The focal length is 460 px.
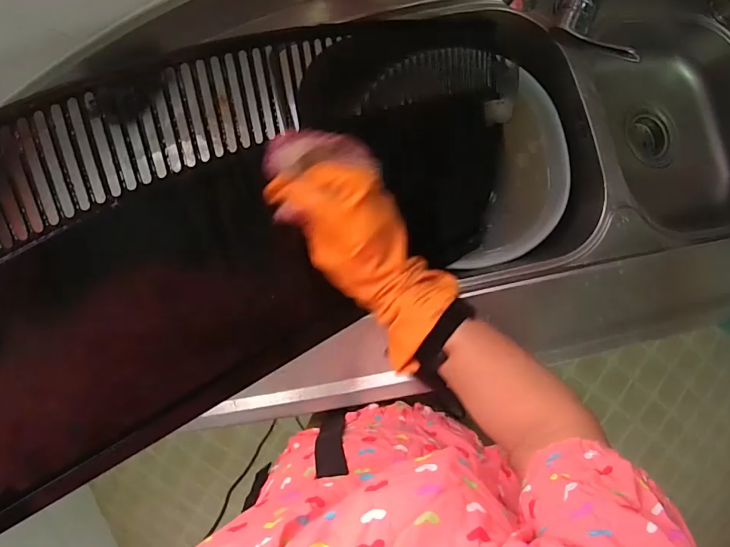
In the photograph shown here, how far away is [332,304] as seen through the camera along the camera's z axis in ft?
1.656

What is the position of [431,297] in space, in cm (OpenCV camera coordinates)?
(6.1, 2.1, 41.7)

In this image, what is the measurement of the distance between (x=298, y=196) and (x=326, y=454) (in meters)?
0.254

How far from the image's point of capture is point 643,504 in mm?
223

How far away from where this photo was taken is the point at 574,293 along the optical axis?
52.2 cm

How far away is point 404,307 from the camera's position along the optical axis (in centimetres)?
41.5

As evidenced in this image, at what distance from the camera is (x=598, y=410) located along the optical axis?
4.147 ft

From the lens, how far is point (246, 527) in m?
0.294

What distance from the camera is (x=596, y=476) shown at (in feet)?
0.843

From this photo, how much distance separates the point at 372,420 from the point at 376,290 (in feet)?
0.586

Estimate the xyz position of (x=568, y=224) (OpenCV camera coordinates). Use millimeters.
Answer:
(269, -71, 571)

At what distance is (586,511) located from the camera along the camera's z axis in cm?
22.4

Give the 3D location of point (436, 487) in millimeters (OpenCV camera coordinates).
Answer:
(47, 130, 262)

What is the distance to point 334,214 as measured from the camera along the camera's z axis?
0.394 m
